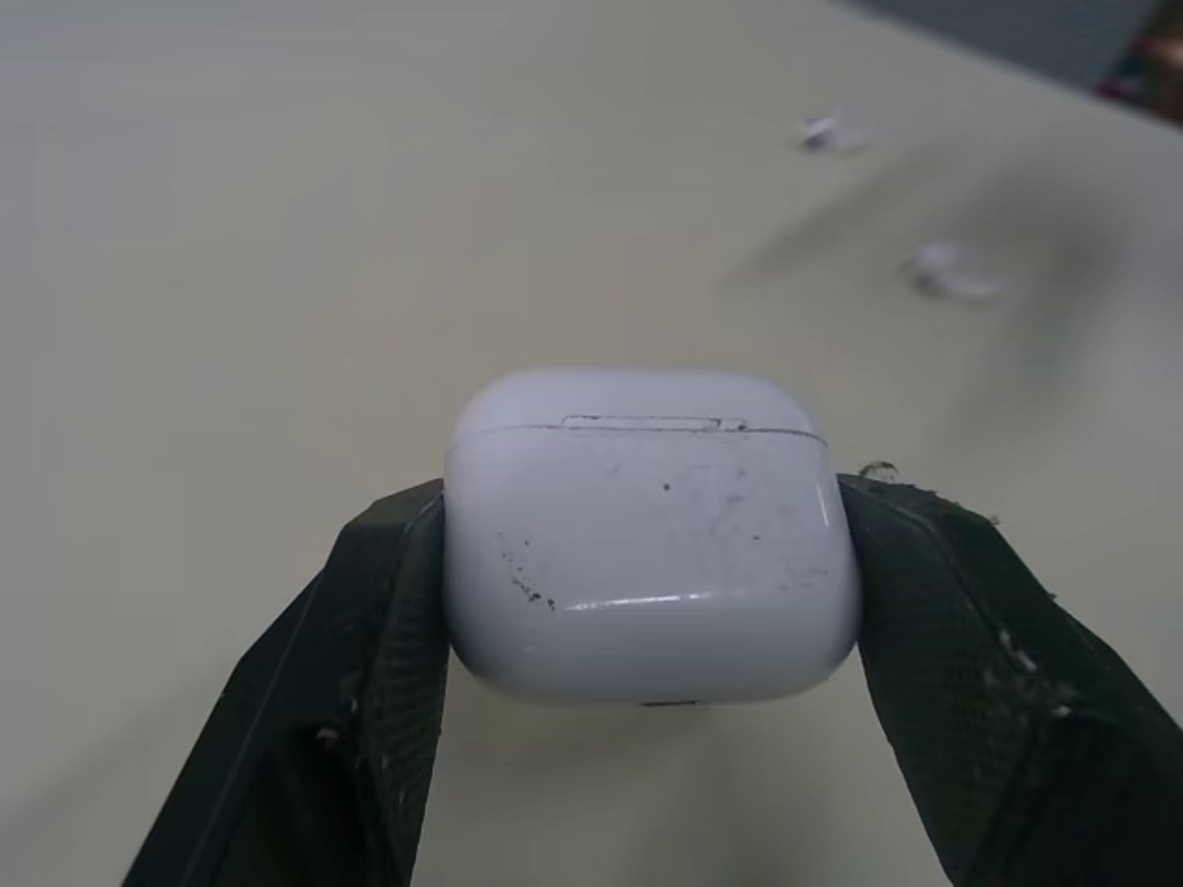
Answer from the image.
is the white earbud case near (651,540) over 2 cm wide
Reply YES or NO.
YES

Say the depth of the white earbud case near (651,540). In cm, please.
8.2 cm

